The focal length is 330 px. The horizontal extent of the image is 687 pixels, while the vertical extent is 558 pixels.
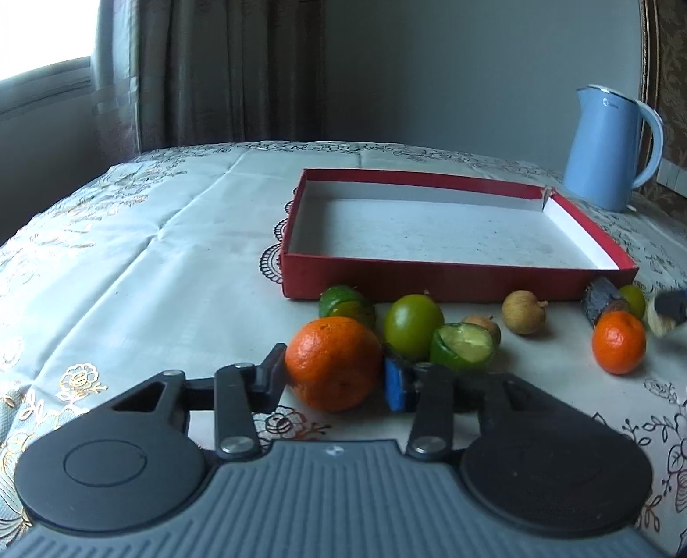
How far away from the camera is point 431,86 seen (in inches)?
41.44

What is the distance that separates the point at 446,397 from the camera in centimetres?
8.2

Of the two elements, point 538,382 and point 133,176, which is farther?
point 133,176

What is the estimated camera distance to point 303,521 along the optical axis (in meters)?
0.04

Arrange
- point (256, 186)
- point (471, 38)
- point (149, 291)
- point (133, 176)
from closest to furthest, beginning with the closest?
point (149, 291) → point (256, 186) → point (133, 176) → point (471, 38)

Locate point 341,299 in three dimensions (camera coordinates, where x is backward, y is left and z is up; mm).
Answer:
(-173, 1, -11)

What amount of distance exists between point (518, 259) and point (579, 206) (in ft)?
1.01

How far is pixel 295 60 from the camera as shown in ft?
3.42

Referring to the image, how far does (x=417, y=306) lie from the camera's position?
0.17 m

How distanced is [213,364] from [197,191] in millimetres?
296

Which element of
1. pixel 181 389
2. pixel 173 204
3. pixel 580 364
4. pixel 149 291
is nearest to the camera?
pixel 181 389

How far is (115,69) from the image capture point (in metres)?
0.52

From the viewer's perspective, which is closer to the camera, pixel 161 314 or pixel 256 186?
pixel 161 314

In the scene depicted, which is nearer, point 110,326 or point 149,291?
point 110,326

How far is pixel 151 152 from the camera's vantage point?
620mm

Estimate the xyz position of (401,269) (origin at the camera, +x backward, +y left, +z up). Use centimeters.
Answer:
(-19.9, -3.6, 0.6)

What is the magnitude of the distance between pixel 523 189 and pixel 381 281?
11.30 inches

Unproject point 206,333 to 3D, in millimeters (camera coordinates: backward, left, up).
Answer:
(-184, 82, -33)

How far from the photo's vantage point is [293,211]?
262 mm

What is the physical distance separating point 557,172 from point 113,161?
1.09m

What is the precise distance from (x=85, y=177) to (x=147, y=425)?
0.89 meters

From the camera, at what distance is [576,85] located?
2.589 ft

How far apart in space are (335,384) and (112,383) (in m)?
0.12
